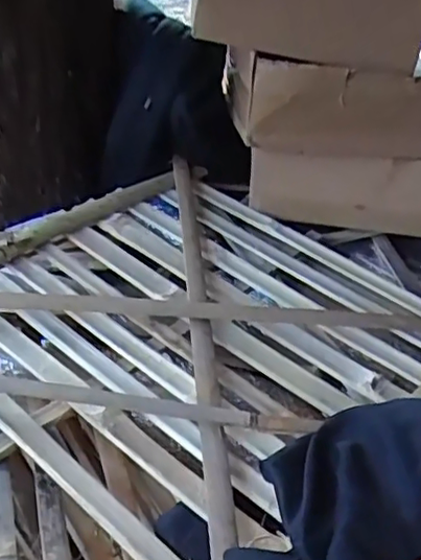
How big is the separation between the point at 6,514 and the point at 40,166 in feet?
1.846

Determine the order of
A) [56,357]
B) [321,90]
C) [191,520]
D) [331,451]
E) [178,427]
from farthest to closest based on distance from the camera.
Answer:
[321,90] > [56,357] > [178,427] > [191,520] > [331,451]

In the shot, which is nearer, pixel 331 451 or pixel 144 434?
pixel 331 451

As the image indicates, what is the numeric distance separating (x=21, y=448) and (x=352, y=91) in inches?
21.99

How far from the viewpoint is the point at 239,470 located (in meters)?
0.546

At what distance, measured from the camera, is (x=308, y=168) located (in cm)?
84.6

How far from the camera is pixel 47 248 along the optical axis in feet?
2.480

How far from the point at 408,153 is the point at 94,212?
402 mm

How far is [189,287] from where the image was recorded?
2.329 feet

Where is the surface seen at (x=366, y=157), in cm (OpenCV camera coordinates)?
(19.6, -15.3, 84.6)

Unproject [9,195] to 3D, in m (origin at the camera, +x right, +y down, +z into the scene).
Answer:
(-0.279, -0.115, 0.921)

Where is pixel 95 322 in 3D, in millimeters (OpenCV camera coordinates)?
(-116, 43, 659)

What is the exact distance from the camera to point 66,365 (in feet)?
2.026

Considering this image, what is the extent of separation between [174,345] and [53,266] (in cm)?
19.1

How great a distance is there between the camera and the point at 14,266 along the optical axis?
28.70 inches

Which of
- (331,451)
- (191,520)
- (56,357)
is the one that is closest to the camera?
(331,451)

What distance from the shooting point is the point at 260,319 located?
2.247 feet

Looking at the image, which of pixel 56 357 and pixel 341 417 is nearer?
pixel 341 417

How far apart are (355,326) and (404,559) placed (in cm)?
34.2

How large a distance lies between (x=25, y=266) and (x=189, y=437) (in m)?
0.298

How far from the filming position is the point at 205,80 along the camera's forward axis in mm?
945

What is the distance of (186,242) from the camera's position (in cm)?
78.7

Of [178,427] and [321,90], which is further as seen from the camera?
[321,90]
